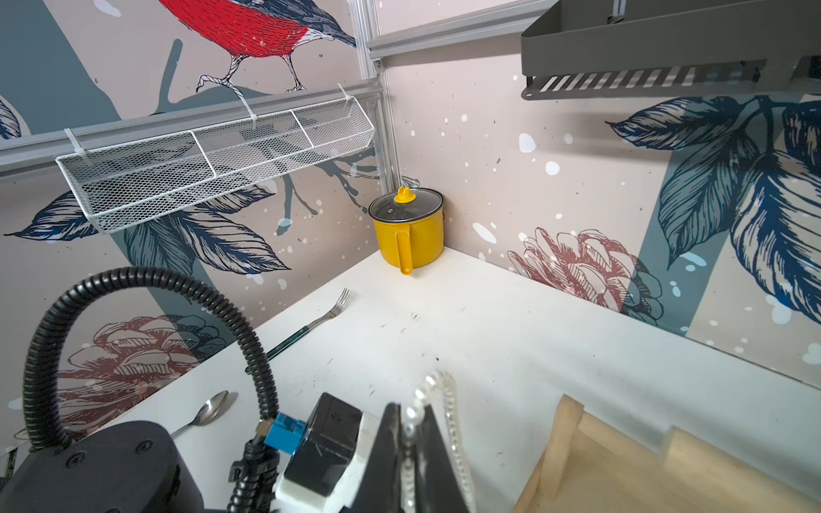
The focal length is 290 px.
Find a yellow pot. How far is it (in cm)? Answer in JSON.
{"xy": [409, 218], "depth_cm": 58.9}
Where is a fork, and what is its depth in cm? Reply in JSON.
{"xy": [335, 311], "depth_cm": 57.6}
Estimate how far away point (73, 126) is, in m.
0.39
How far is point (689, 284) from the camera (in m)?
0.43
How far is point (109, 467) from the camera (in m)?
0.14
